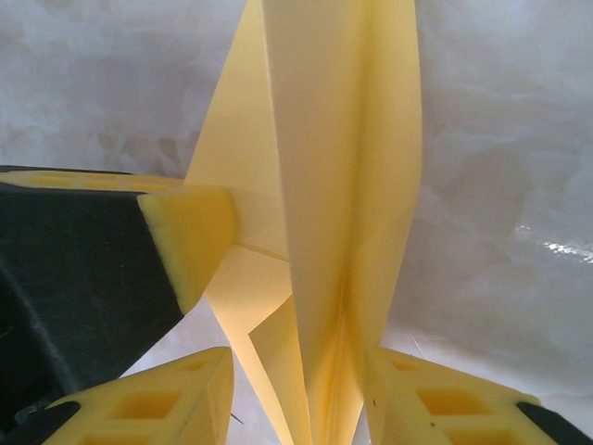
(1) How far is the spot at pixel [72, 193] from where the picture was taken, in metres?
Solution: 0.077 m.
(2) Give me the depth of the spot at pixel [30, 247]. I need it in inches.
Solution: 2.8 in.
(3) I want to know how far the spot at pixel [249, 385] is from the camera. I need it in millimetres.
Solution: 144 mm.
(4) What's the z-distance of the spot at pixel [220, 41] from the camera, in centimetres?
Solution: 13.8 cm.
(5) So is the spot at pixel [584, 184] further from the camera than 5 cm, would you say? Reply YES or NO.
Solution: YES.
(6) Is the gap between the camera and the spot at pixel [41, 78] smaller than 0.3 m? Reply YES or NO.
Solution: YES.
